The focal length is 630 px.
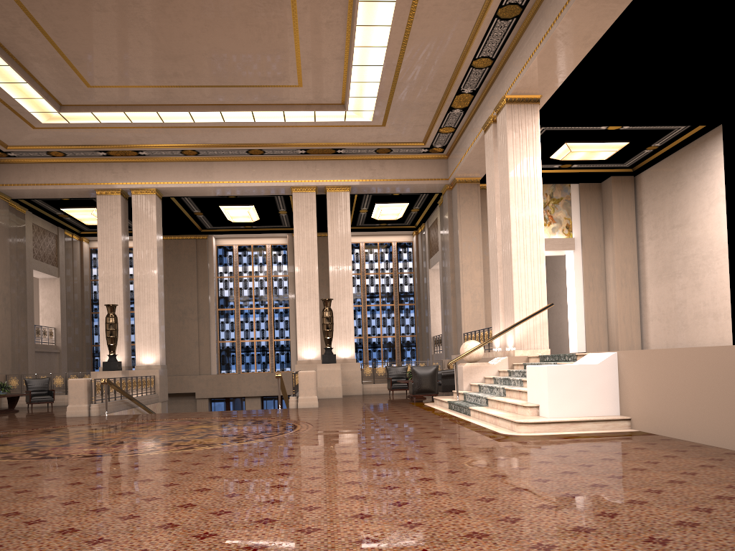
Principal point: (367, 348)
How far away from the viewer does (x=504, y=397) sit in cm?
1005

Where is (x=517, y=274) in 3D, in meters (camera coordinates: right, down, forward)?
(3.09, -1.51, 12.99)

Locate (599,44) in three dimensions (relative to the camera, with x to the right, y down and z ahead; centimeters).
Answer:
(406, -530, 1105)

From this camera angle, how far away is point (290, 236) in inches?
1019

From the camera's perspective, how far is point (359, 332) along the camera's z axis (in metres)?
26.6

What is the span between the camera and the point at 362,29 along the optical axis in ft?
39.7

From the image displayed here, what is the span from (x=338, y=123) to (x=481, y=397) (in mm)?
9452

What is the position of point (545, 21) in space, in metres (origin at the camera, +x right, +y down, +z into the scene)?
(3.07, -5.62, 10.88)

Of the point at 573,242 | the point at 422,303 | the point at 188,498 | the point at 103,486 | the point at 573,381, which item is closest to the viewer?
the point at 188,498

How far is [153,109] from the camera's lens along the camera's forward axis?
1557 cm

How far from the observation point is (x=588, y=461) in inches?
215

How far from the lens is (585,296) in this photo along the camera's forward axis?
19.7 meters

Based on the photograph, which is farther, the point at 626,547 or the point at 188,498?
the point at 188,498

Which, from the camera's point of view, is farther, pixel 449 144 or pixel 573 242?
pixel 573 242

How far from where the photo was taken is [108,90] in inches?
576

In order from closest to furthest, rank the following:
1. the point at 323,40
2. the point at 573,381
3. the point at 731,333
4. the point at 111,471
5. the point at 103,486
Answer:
1. the point at 103,486
2. the point at 111,471
3. the point at 573,381
4. the point at 323,40
5. the point at 731,333

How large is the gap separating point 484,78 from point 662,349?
9.43 metres

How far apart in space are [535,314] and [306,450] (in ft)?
23.0

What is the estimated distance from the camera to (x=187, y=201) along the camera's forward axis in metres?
21.0

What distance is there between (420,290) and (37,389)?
48.1 ft

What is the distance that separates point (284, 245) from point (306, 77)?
12.5 metres

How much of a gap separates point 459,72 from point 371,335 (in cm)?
1400

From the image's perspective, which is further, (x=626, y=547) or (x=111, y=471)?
(x=111, y=471)
